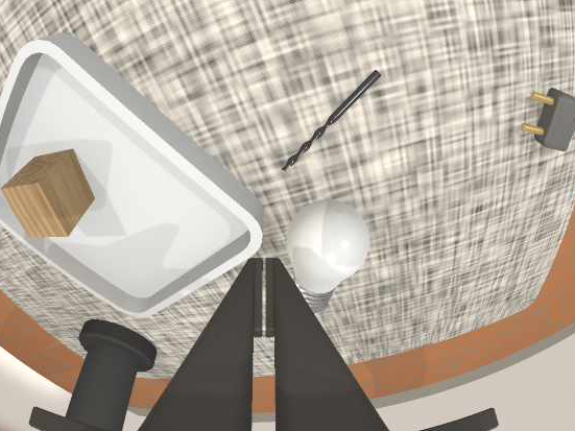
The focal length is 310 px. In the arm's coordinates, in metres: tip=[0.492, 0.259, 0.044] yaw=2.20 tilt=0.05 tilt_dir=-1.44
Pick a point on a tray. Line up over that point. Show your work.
Tray: at (133, 186)
Going straight down, the gripper lands at: (269, 161)
Error right in the image: about -0.076 m
Error up in the image: about -0.015 m
Image right, in the arm's axes = (cos(yaw), sin(yaw)) = (cos(2.20), sin(2.20)) = (-0.589, 0.808)
Image up, in the arm's axes = (-sin(yaw), cos(yaw)) = (-0.808, -0.589)
Move = error right * image right + error up * image up = -0.076 * (-0.589, 0.808) + (-0.015) * (-0.808, -0.589) = (0.057, -0.053) m
Target = tip + move = (0.492, 0.259) + (0.057, -0.053) = (0.549, 0.206) m
Length of the move = sqrt(0.057^2 + (-0.053)^2) = 0.078 m
Lined up already (within 0.02 m)? 0.078 >= 0.02, so no
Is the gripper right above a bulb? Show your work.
Bulb: at (326, 248)
Going straight down, the gripper lands at: (269, 161)
Error right in the image: about 0.027 m
Error up in the image: about -0.022 m
Image right, in the arm's axes = (cos(yaw), sin(yaw)) = (cos(2.20), sin(2.20)) = (-0.589, 0.808)
Image up, in the arm's axes = (-sin(yaw), cos(yaw)) = (-0.808, -0.589)
Move = error right * image right + error up * image up = 0.027 * (-0.589, 0.808) + (-0.022) * (-0.808, -0.589) = (0.002, 0.035) m
Target = tip + move = (0.492, 0.259) + (0.002, 0.035) = (0.494, 0.294) m
Length of the move = sqrt(0.002^2 + 0.035^2) = 0.035 m
Lined up (within 0.02 m)? 0.035 >= 0.02, so no
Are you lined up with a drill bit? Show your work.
Drill bit: at (335, 116)
Going straight down, the gripper lands at: (269, 161)
Error right in the image: about 0.030 m
Error up in the image: about 0.028 m
Image right, in the arm's axes = (cos(yaw), sin(yaw)) = (cos(2.20), sin(2.20)) = (-0.589, 0.808)
Image up, in the arm's axes = (-sin(yaw), cos(yaw)) = (-0.808, -0.589)
Move = error right * image right + error up * image up = 0.030 * (-0.589, 0.808) + 0.028 * (-0.808, -0.589) = (-0.040, 0.008) m
Target = tip + move = (0.492, 0.259) + (-0.040, 0.008) = (0.452, 0.267) m
Length of the move = sqrt((-0.040)^2 + 0.008^2) = 0.041 m
Lined up (within 0.02 m)? 0.041 >= 0.02, so no
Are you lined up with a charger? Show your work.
Charger: at (555, 119)
Going straight down, the gripper lands at: (269, 161)
Error right in the image: about 0.158 m
Error up in the image: about 0.046 m
Image right, in the arm's axes = (cos(yaw), sin(yaw)) = (cos(2.20), sin(2.20)) = (-0.589, 0.808)
Image up, in the arm's axes = (-sin(yaw), cos(yaw)) = (-0.808, -0.589)
Move = error right * image right + error up * image up = 0.158 * (-0.589, 0.808) + 0.046 * (-0.808, -0.589) = (-0.130, 0.101) m
Target = tip + move = (0.492, 0.259) + (-0.130, 0.101) = (0.362, 0.360) m
Length of the move = sqrt((-0.130)^2 + 0.101^2) = 0.165 m
Lined up (within 0.02 m)? 0.165 >= 0.02, so no
